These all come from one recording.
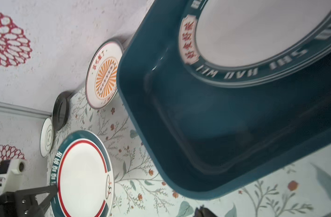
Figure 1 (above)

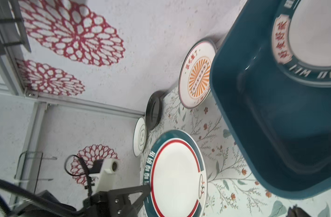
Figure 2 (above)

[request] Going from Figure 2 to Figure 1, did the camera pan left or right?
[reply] right
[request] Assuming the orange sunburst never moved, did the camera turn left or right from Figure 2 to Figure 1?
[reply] right
